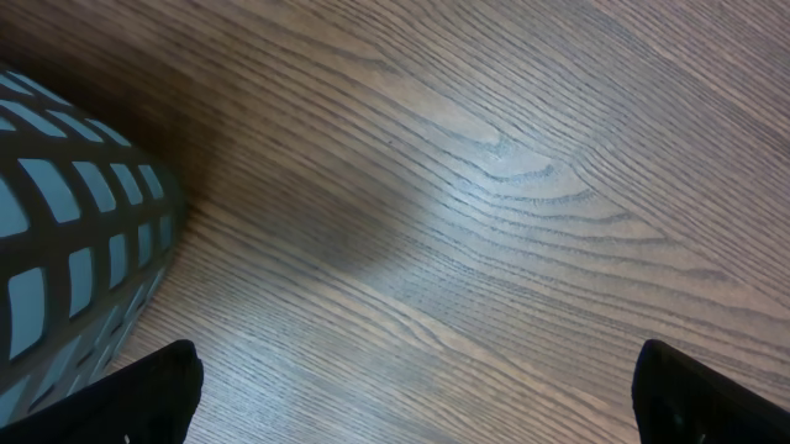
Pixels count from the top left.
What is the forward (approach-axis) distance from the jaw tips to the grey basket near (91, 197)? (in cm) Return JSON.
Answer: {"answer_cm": 5.0}
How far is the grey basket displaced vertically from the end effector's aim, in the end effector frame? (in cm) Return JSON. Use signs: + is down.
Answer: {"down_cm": -2.2}
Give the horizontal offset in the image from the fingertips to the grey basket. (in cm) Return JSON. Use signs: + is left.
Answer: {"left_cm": 10.0}
